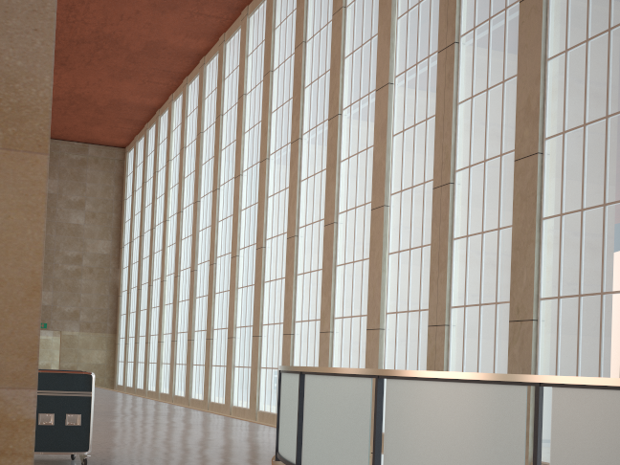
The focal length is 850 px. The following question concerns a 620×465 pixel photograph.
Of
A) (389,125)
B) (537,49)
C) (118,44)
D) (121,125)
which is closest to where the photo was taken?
(537,49)

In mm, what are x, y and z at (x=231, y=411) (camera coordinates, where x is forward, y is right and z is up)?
(35257, -3340, -7589)

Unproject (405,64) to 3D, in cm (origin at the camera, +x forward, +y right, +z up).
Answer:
(2450, 262, 461)

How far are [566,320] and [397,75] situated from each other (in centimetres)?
1026

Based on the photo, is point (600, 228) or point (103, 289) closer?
point (600, 228)

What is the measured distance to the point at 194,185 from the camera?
43693mm

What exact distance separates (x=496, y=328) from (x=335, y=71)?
1244 cm

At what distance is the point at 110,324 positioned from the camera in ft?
198

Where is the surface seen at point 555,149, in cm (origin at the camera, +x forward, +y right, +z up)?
(1807, 502, 166)

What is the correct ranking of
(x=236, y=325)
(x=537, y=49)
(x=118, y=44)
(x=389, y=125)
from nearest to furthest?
(x=537, y=49), (x=389, y=125), (x=236, y=325), (x=118, y=44)

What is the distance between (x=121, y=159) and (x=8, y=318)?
56.6 meters

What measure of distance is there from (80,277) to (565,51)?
1880 inches

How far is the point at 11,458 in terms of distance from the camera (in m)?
6.98

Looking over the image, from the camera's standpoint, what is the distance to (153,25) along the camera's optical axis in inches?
1590

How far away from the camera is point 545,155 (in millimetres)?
18337

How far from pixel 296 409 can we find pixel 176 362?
32278mm

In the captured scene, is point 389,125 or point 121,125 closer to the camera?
point 389,125

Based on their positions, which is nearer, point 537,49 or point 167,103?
point 537,49

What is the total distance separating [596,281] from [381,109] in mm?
10419

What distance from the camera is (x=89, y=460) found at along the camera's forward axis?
45.9 ft

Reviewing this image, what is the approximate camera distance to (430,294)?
2159cm

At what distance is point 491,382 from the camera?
9.56m

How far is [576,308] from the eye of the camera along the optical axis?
55.3ft
